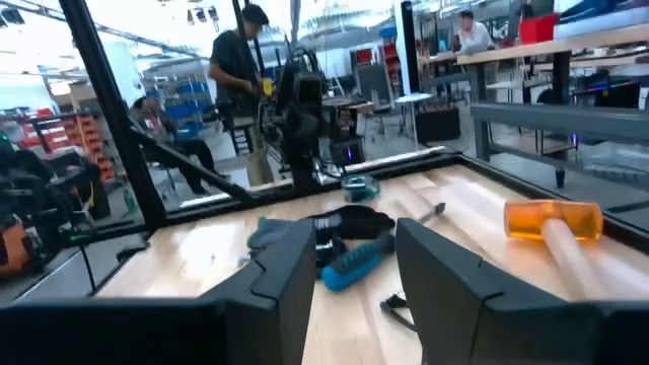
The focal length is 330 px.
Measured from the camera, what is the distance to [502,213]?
501mm

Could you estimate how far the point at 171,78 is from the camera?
4.817 m

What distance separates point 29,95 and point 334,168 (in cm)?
434.0

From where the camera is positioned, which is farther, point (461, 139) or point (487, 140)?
point (461, 139)

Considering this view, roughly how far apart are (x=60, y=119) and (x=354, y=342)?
449.1 centimetres

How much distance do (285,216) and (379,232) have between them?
23.7 centimetres

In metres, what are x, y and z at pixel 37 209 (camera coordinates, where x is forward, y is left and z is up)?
(0.748, 0.658, -0.067)

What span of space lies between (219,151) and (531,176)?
374.8cm

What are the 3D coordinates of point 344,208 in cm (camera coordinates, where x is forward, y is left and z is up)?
(59.0, -3.8, -5.0)

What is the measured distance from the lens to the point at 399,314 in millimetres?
334

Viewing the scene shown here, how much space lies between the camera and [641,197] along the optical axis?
1.970 m

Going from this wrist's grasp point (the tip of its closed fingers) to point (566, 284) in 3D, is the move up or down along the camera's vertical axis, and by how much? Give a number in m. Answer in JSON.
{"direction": "down", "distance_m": 0.087}

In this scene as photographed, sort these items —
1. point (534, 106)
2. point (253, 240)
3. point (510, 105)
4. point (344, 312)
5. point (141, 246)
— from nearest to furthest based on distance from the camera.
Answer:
point (344, 312)
point (253, 240)
point (141, 246)
point (534, 106)
point (510, 105)

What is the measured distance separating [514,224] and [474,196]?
0.171m

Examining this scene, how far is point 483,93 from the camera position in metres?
2.131

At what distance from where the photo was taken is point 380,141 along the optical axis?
4671 millimetres

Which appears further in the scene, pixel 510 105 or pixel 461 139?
pixel 461 139

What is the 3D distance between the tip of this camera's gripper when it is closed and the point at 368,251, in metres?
0.328

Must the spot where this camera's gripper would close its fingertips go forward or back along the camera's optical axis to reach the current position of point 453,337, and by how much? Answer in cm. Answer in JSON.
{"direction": "back", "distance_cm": 4.1}

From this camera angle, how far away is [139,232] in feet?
2.511

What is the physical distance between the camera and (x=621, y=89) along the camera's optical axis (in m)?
2.661

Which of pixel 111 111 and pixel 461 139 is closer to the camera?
pixel 111 111

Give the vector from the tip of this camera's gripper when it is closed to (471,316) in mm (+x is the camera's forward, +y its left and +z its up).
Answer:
(-47, -18, -7)

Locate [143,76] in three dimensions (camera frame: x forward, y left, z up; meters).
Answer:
(4.706, 2.590, 1.496)

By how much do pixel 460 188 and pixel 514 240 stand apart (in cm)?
21.7

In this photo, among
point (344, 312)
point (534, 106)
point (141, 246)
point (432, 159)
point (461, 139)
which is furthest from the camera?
point (461, 139)

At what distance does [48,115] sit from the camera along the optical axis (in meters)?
3.567
